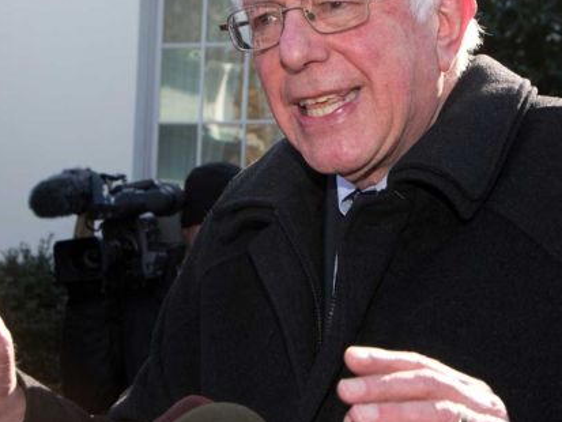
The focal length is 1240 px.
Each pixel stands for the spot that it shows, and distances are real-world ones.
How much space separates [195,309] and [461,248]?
23.7 inches

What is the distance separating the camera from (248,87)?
919 centimetres

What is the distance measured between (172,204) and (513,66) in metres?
1.65

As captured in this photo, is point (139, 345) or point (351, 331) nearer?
point (351, 331)

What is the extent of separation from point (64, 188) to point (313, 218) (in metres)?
3.20

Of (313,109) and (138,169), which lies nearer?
(313,109)

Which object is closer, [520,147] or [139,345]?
[520,147]

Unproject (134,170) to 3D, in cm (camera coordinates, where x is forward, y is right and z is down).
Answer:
(922, -108, -29)

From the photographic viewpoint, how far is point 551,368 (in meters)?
1.76

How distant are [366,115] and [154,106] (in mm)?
7469

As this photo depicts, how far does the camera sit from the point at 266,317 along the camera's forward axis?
7.02 feet

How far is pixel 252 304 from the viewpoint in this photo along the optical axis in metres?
2.18

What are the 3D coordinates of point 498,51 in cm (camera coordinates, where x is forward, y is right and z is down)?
(544, 97, -71)

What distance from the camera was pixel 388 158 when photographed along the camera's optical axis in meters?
2.11

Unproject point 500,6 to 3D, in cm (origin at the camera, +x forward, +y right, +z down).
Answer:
(536, 96, -90)

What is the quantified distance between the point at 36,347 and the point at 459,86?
6640 mm

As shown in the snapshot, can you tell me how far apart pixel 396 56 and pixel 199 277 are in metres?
0.57

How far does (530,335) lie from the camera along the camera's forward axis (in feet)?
5.89

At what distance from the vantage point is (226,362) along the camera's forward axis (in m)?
2.15

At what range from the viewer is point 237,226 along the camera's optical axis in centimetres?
223

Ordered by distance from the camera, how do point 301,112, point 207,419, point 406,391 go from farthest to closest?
point 301,112 → point 207,419 → point 406,391

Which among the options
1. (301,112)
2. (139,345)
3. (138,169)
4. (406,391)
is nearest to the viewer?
(406,391)

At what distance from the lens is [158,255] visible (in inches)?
214
